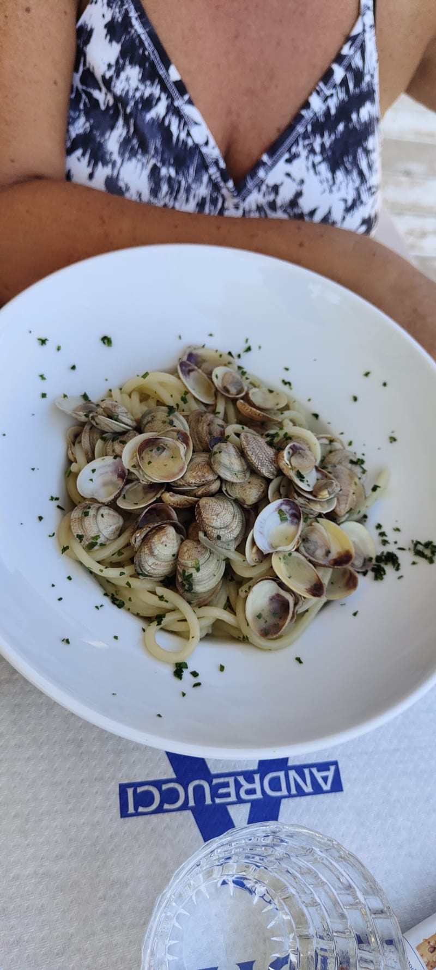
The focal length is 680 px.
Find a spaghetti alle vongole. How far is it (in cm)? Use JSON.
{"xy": [213, 505], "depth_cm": 29.3}
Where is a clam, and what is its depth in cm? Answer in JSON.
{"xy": [157, 456], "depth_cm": 29.1}
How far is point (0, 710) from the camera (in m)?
0.274
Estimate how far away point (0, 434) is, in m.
0.279
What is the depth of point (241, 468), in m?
0.299
